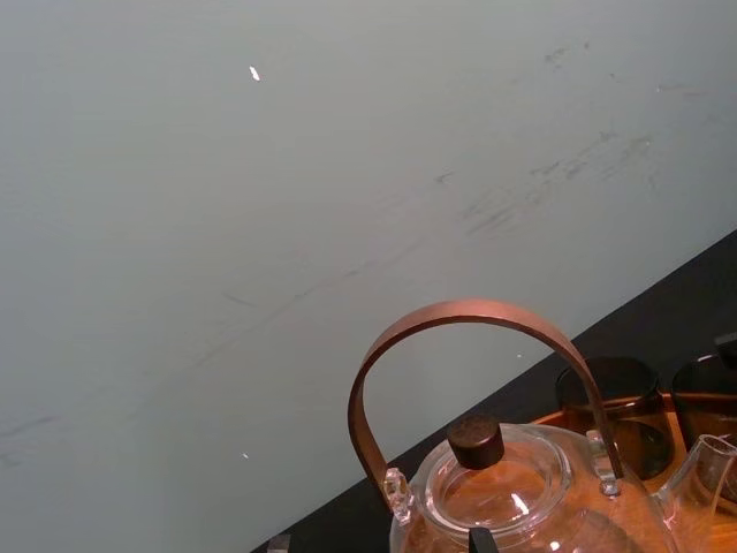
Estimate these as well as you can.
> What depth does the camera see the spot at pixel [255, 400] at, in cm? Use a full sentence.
From the viewpoint of this photo, the spot at pixel [255, 400] is 46.0 cm away.
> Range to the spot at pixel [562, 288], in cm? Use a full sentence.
The spot at pixel [562, 288] lies at roughly 54.4 cm from the camera.
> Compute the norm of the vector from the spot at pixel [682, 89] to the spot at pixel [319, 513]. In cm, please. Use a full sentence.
The 3D distance between the spot at pixel [682, 89] and the spot at pixel [319, 513] comes to 64.4 cm.
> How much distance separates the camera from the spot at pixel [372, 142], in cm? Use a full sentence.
In camera coordinates, the spot at pixel [372, 142] has a depth of 43.3 cm.
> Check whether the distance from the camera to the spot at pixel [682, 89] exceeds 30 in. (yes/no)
No
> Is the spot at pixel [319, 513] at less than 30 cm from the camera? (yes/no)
No
